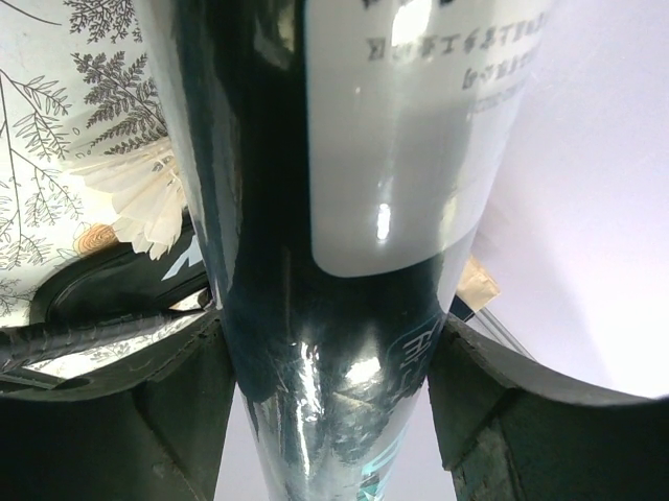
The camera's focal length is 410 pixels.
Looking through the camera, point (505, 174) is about 29 inches away.
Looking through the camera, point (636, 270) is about 26 inches away.
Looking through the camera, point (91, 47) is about 7 inches away.
